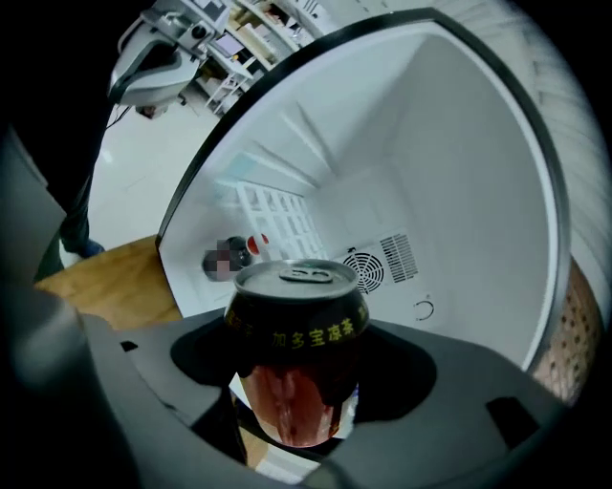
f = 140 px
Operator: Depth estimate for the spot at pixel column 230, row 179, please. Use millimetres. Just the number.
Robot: 124
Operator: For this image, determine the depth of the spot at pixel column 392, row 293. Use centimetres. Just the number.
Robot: 26.7
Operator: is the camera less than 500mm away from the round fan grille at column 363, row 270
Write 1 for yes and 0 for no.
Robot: 1
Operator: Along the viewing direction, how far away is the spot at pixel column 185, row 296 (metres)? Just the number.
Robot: 0.211
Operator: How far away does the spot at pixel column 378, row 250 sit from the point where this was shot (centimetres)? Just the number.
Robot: 26.7
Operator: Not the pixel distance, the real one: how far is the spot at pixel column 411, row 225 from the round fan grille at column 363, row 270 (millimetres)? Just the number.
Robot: 128
